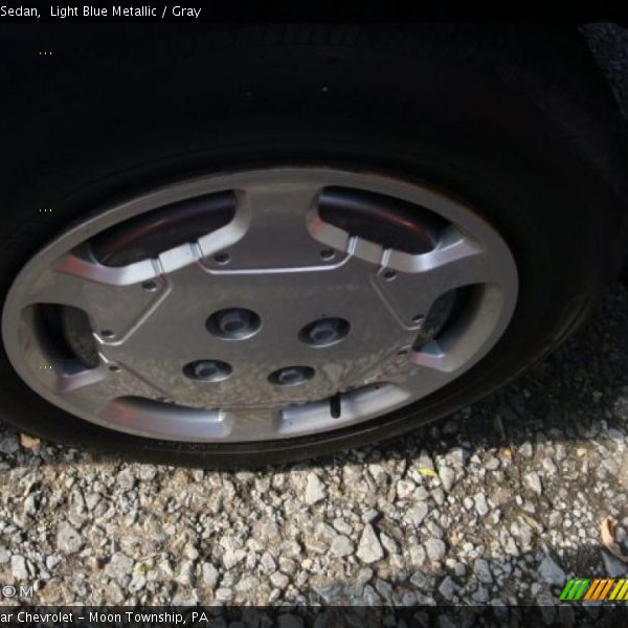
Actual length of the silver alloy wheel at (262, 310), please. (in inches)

16.6

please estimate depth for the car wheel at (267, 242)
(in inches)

39.9

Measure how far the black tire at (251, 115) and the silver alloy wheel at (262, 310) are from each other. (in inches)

7.7

